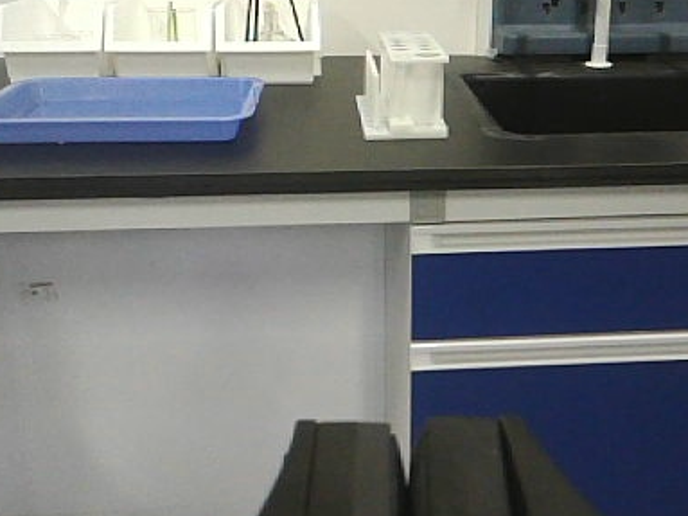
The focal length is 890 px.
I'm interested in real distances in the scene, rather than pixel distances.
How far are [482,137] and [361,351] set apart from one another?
494mm

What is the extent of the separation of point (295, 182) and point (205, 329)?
0.530 metres

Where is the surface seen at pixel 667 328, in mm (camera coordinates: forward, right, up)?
(1021, 380, -83)

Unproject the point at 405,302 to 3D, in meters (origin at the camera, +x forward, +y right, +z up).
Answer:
(1.047, 0.073, -0.054)

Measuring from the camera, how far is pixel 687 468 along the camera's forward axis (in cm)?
108.6

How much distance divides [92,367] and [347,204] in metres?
0.647

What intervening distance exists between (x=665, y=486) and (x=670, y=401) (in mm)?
120

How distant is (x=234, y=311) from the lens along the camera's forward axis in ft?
4.552

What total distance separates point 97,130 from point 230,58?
36.1 cm

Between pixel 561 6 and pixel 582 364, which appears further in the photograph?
pixel 561 6

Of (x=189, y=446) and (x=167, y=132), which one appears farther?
(x=189, y=446)

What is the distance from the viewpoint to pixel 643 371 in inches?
40.82

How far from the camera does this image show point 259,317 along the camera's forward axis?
1392 mm

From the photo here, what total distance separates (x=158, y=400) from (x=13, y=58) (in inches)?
22.06

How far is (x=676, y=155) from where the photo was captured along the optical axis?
3.155ft

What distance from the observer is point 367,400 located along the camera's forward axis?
4.756 ft

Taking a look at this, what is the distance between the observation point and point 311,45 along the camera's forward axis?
132.1 centimetres

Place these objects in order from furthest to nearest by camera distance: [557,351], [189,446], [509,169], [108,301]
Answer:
[189,446] > [108,301] > [557,351] > [509,169]

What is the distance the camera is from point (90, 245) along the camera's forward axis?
4.413 ft

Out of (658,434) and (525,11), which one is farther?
(525,11)

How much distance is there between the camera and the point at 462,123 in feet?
3.631

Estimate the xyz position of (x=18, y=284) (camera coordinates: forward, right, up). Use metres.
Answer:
(1.365, -0.481, -0.040)

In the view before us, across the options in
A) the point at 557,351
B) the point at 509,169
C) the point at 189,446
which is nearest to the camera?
the point at 509,169
